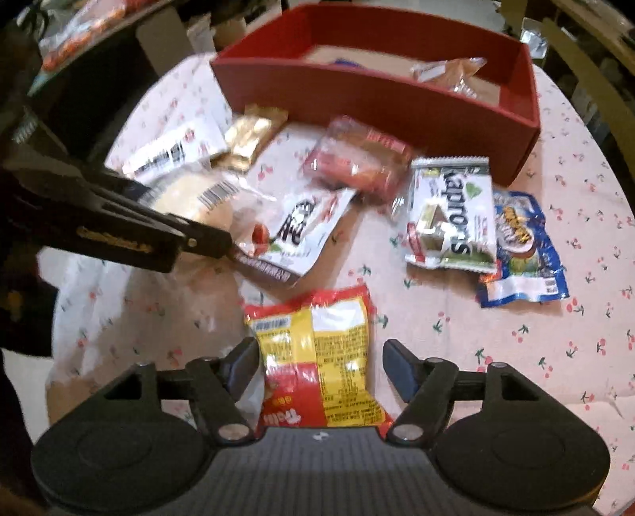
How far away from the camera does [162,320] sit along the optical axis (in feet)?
0.639

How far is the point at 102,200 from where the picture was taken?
95 mm

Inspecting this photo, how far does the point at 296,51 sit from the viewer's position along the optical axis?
30.1 centimetres

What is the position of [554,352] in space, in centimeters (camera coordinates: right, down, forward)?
(15.9, 5.2, 14.8)

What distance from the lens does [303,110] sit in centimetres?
23.5

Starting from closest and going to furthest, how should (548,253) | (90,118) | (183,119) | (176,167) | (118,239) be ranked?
(118,239)
(548,253)
(176,167)
(183,119)
(90,118)

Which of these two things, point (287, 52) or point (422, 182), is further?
point (287, 52)

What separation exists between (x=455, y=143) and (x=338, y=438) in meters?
0.213

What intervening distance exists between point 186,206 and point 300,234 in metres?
0.074

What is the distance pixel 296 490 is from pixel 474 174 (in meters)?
0.203

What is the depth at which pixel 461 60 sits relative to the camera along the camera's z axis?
20.9 cm

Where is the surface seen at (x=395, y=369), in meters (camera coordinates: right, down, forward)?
(0.031, 0.038, 0.114)

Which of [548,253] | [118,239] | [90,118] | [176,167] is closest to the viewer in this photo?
[118,239]

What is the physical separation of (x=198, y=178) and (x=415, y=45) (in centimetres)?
30.5

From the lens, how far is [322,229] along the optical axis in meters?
0.186

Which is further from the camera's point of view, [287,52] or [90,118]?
[90,118]

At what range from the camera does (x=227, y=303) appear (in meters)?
0.193

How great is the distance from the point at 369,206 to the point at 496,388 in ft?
0.533

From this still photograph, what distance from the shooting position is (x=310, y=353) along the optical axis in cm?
13.3

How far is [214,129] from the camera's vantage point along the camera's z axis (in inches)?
9.68

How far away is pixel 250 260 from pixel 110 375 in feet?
0.494

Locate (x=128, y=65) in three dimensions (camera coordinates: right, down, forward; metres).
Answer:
(-0.358, -0.392, 0.358)
